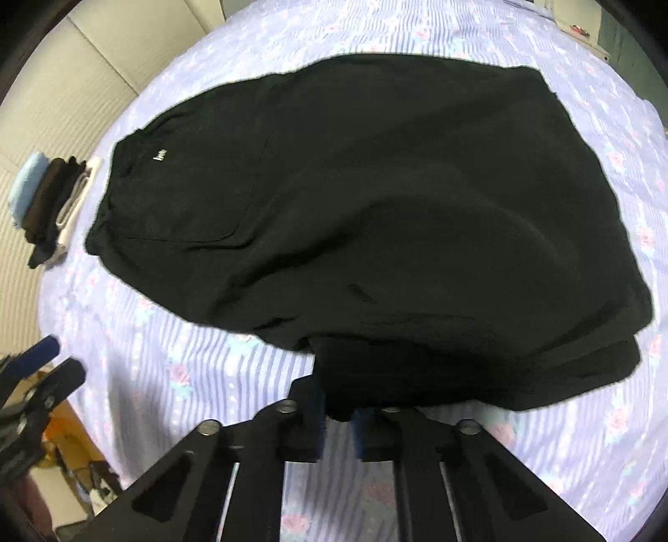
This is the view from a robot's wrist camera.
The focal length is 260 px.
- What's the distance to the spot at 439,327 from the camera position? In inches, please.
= 4.4
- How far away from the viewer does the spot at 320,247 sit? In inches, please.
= 5.4
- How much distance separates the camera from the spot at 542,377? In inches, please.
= 3.7
